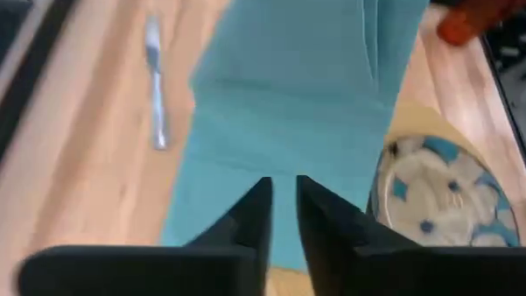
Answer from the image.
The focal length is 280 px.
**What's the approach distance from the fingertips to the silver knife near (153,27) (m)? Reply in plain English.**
0.33m or so.

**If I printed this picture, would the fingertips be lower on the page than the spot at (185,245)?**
No.

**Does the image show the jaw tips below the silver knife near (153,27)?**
Yes.

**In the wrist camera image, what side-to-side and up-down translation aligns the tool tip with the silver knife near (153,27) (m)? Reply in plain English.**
Just 0.16m to the left and 0.07m up.

